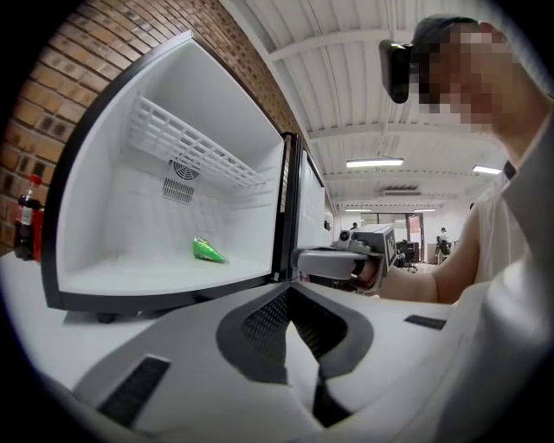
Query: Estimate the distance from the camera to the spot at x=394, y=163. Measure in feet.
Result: 6.8 feet
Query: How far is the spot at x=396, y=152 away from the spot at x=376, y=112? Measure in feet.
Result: 4.0 feet
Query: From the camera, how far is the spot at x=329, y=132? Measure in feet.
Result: 6.8 feet
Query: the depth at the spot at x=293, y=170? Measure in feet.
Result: 1.2 feet
